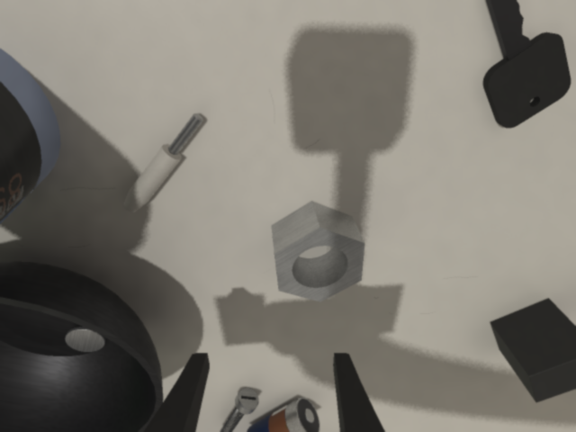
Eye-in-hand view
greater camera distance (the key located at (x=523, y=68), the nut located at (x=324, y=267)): nut
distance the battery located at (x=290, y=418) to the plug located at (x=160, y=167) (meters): 0.195
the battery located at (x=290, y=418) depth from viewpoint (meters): 0.234
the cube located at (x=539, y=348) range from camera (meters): 0.199
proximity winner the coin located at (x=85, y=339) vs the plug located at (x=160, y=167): plug
